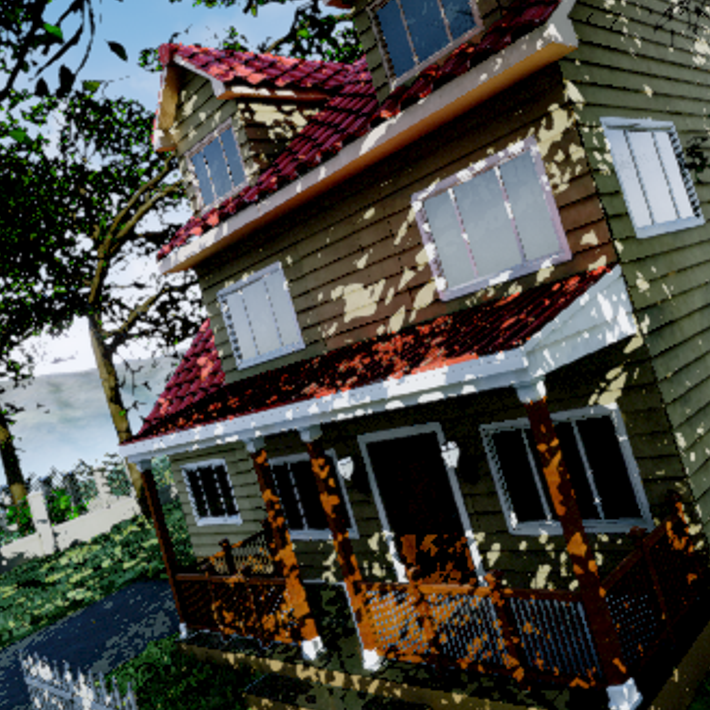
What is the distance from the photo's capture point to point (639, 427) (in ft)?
22.8

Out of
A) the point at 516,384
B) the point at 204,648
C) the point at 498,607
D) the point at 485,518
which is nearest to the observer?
the point at 516,384

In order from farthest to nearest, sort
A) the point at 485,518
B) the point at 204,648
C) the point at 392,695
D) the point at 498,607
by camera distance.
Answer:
the point at 204,648 → the point at 485,518 → the point at 392,695 → the point at 498,607

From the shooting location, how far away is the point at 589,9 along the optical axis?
735 cm

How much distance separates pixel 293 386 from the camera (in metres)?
8.90

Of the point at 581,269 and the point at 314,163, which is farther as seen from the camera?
the point at 314,163

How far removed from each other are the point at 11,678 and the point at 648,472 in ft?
41.0

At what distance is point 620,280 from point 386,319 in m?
3.60

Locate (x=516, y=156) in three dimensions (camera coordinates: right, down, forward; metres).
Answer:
(1.80, -2.22, 7.33)

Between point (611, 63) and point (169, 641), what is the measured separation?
11.2 meters

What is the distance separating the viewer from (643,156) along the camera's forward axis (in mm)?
7620

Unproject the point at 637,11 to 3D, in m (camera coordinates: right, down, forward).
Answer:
(3.69, -4.51, 8.21)

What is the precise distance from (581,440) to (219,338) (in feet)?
23.6

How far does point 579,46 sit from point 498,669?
253 inches

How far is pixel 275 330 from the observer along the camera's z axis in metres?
11.5

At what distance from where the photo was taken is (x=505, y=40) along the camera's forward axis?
21.6 ft

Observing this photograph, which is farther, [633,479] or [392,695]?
[392,695]

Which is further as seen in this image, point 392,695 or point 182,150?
point 182,150

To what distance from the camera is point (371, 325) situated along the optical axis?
9.71 meters

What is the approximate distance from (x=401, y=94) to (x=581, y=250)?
2977 millimetres

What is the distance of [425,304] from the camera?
8855mm

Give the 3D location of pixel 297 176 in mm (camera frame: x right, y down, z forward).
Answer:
(-732, -2472, 9471)

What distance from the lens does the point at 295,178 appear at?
9.47 metres
